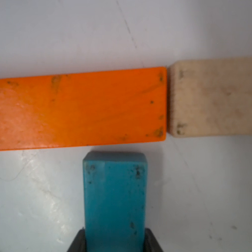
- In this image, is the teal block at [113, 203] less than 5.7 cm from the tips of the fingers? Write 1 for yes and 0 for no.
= 1
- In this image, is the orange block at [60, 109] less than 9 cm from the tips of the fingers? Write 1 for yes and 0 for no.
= 1
